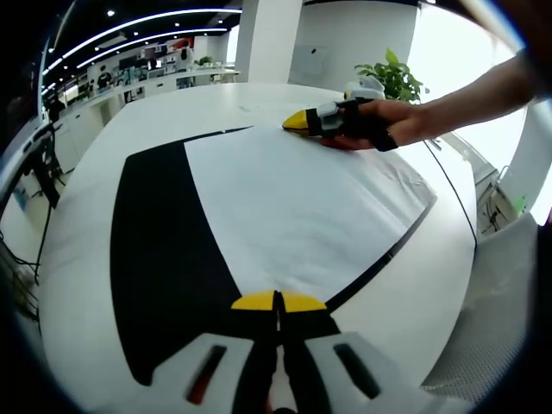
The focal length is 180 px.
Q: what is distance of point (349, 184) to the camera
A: Somewhere near 8.6 inches.
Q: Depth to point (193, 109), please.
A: Point (193, 109) sits about 15.9 inches away.
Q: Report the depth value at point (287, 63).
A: Its depth is about 88.7 inches.
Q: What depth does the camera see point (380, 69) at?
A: Close to 23.2 inches.
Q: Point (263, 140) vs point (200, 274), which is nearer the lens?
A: Point (200, 274).
